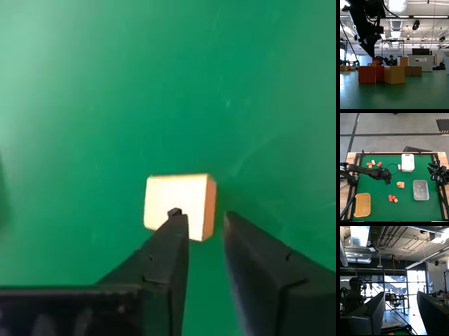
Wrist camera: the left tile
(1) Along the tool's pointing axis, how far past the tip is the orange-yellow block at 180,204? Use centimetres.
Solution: 5.0 cm
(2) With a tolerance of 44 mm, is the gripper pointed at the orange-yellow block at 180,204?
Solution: yes
